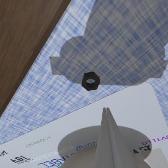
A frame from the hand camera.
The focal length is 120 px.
Tell me if the nut seen at (90, 85) is nearer to the camera than 0.06m.
No.

Depth reading at the spot at (79, 146)?
About 0.231m.

How far from the camera would you say the spot at (37, 161) is?
About 0.275m.

Distance from the nut seen at (90, 85) to the spot at (100, 117)?
About 0.065m.

